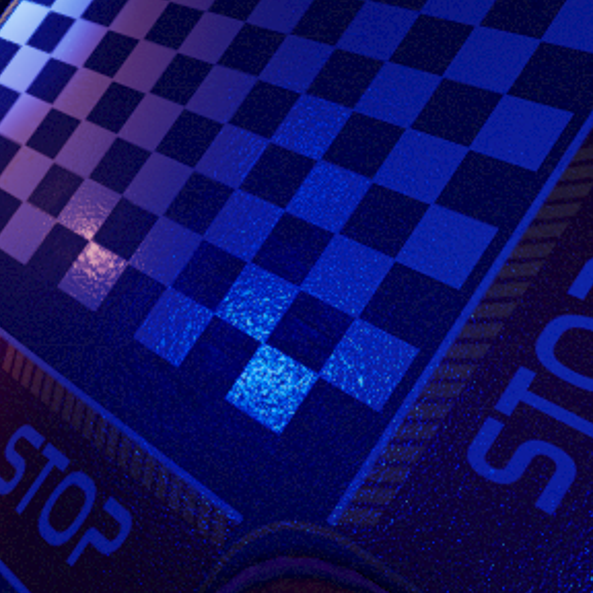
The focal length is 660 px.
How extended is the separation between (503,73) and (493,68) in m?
0.16

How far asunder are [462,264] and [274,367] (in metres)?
2.70

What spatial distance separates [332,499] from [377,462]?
70cm

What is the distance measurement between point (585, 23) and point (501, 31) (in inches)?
40.5

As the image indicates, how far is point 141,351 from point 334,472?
335cm

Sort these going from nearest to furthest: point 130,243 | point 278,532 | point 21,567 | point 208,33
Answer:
1. point 278,532
2. point 21,567
3. point 130,243
4. point 208,33

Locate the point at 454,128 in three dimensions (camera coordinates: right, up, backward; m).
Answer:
(2.06, 2.24, -9.49)

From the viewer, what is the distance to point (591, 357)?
25.7 ft

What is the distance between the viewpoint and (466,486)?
7583 millimetres

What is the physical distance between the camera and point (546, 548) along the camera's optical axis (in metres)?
7.15

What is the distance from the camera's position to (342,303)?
29.1 ft

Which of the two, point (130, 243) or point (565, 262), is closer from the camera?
point (565, 262)

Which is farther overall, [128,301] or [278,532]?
[128,301]

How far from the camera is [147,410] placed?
29.5 ft

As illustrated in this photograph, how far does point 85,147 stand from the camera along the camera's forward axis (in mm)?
11379

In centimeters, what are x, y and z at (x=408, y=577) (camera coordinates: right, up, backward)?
(120, -313, -734)

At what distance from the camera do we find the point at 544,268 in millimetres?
8379

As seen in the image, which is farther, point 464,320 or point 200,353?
point 200,353

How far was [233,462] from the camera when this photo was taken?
8.37 meters

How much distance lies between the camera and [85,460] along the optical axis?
352 inches

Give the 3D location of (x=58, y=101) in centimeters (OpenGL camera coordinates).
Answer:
(-449, 361, -1204)

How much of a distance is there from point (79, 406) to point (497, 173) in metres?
6.57

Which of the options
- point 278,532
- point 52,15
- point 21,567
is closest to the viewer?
point 278,532
